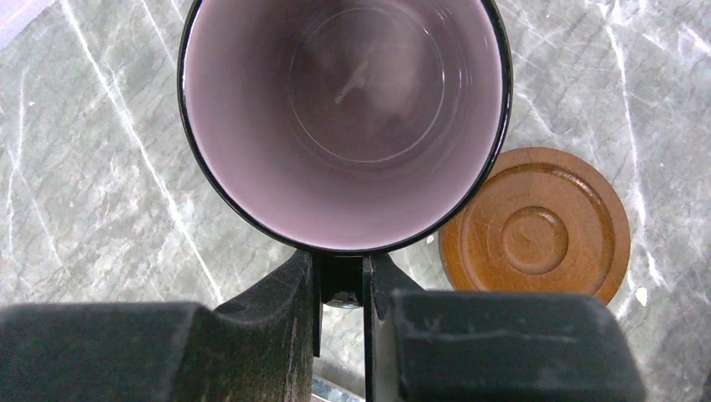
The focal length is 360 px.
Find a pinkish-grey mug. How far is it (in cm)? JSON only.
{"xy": [344, 94], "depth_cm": 13.1}
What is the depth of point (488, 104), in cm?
9.7
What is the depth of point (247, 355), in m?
0.049
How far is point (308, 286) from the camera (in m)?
0.093
